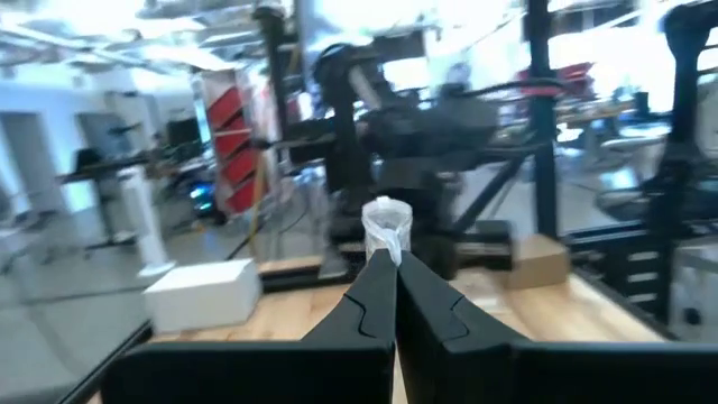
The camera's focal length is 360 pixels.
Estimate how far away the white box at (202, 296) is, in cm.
65.0
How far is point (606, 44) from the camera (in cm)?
330.3
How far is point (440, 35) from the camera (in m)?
2.821
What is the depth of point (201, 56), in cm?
403.5
